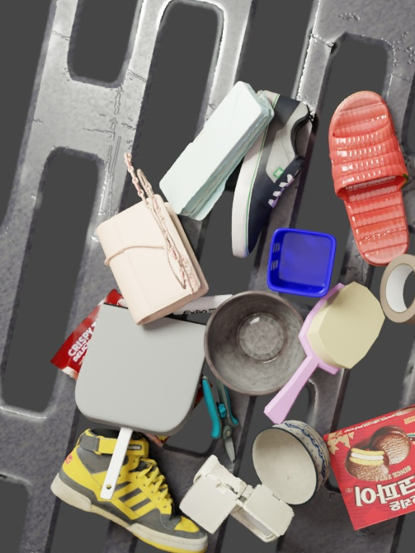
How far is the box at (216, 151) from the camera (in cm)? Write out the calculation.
Opposite edges: (258, 93), (174, 211)
Real size parallel to the image plane ≈ 19.6 cm
Size in pixels = sqrt((258 - 174)^2 + (211 - 93)^2) = 145 px
Focal length ≈ 760 px
Depth = focal length * real size / size in pixels = 760 * 19.6 / 145 = 102.7 cm
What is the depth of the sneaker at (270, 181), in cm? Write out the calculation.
Opposite edges: (286, 96), (247, 256)
Real size parallel to the image plane ≈ 23.0 cm
Size in pixels = sqrt((286 - 247)^2 + (256 - 96)^2) = 165 px
Depth = focal length * real size / size in pixels = 760 * 23.0 / 165 = 105.9 cm
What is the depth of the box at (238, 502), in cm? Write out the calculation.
Opposite edges: (193, 477), (285, 532)
Real size parallel to the image plane ≈ 14.4 cm
Size in pixels = sqrt((285 - 193)^2 + (532 - 477)^2) = 107 px
Depth = focal length * real size / size in pixels = 760 * 14.4 / 107 = 102.3 cm
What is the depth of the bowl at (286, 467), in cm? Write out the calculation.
Opposite edges: (290, 420), (290, 505)
Real size parallel to the image plane ≈ 11.9 cm
Size in pixels = 505 - 420 = 85 px
Depth = focal length * real size / size in pixels = 760 * 11.9 / 85 = 106.4 cm
